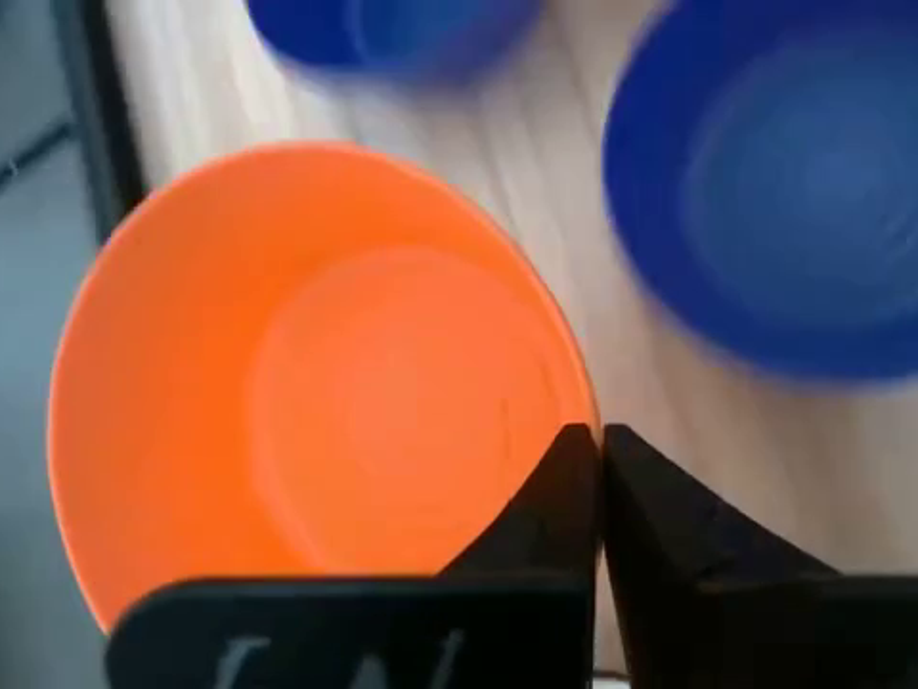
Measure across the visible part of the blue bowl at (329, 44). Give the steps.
Physical span ≈ 9.4 cm
Edge pixels: (266, 41), (515, 41)
Span in the image = 515 - 266 = 249 px
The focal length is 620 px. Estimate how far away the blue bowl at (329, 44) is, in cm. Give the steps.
Distance = focal length · physical span / span in the image = 620 · 9.4 / 249 = 23.4 cm
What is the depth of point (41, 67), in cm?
35.6
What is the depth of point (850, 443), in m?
0.183
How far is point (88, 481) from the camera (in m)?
0.126
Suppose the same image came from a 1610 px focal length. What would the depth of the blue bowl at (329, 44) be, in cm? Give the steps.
Distance = focal length · physical span / span in the image = 1610 · 9.4 / 249 = 60.8 cm
